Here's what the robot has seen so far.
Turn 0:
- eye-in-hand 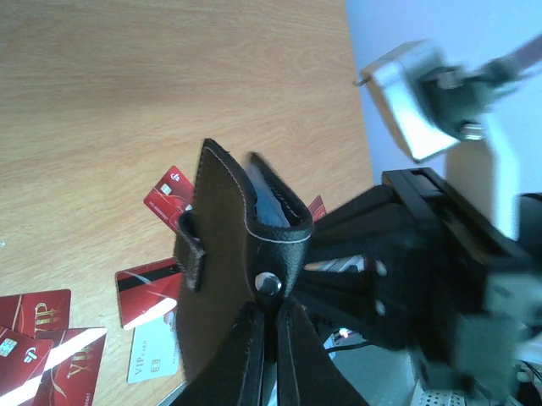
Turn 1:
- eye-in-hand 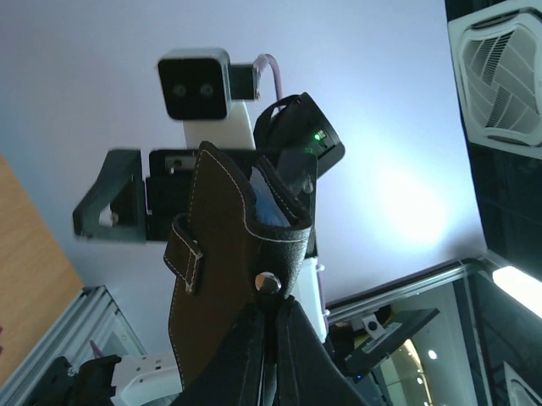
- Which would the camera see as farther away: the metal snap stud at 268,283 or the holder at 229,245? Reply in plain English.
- Looks like the holder.
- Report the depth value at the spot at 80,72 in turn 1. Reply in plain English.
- Depth: 24.9 inches.
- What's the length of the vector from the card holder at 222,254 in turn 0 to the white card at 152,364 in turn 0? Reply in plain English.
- Somewhere around 10.7 inches.
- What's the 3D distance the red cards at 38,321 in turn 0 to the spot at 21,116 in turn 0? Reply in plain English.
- 6.2 inches
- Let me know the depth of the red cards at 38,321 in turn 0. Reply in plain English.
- Roughly 10.0 inches from the viewpoint.
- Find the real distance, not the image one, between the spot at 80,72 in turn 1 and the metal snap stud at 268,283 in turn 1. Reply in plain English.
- They're about 28.0 inches apart.
